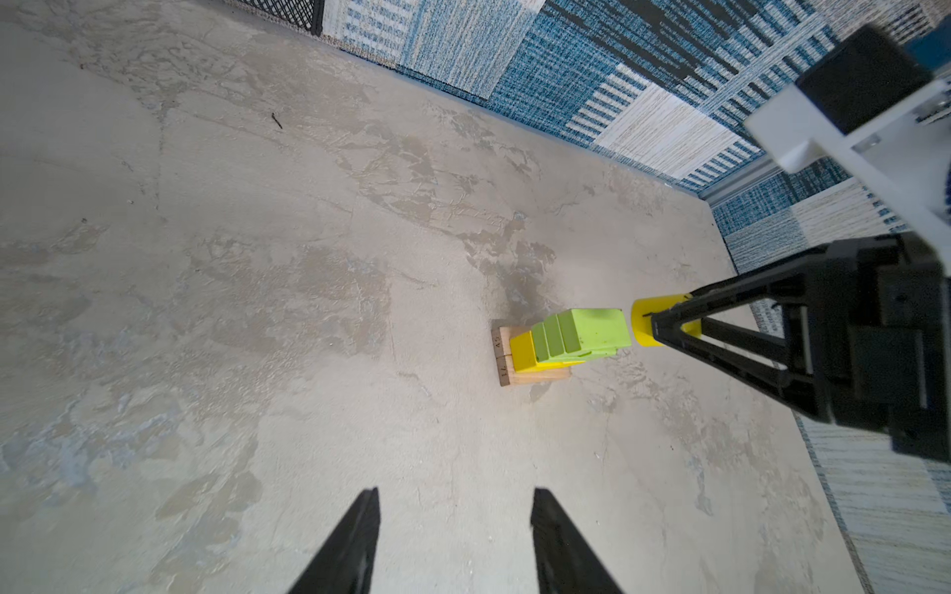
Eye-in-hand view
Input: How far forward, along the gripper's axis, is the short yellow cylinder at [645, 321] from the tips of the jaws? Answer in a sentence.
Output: Projected onto the approach axis, the distance from the fingertips to the short yellow cylinder at [645, 321] comes to 4.7 inches.
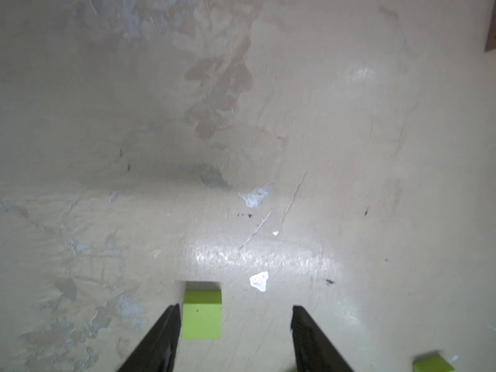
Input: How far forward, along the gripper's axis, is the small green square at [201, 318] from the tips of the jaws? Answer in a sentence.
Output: Projected onto the approach axis, the distance from the fingertips to the small green square at [201, 318] comes to 1.6 inches.
